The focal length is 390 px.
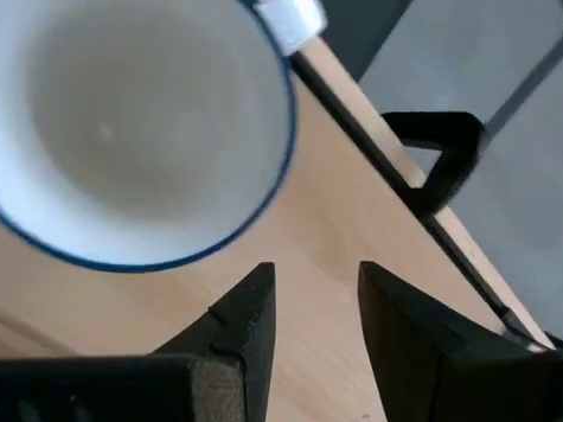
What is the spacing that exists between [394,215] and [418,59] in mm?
1142

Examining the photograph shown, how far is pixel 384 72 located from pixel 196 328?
1.261 m

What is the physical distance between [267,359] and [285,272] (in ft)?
0.530

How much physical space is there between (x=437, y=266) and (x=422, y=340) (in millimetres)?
239

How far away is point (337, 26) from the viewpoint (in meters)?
1.098

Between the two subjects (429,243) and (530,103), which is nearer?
(429,243)

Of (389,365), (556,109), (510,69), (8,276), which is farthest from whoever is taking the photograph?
(556,109)

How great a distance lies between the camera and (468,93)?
4.329 ft

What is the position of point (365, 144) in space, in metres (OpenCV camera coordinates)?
(0.061, -0.048, 0.277)

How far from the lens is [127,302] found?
8.41 inches

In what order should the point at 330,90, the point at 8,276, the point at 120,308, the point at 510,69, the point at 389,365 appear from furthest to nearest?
the point at 510,69 > the point at 330,90 > the point at 120,308 > the point at 8,276 > the point at 389,365

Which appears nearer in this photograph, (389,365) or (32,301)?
(389,365)

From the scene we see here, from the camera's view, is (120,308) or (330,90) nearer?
(120,308)

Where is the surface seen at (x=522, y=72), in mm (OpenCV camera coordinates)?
(875, -502, 1380)

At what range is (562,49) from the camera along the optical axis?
142.5cm

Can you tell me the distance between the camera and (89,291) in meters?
0.205

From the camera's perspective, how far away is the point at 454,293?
0.298 metres

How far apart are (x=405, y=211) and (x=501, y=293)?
162mm

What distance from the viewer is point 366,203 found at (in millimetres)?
254

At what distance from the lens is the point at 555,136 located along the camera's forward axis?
150.0cm

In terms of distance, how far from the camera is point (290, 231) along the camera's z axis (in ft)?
0.785

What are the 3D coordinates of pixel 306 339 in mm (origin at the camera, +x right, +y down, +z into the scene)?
(17, 87, 259)

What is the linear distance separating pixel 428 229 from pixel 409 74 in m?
1.073
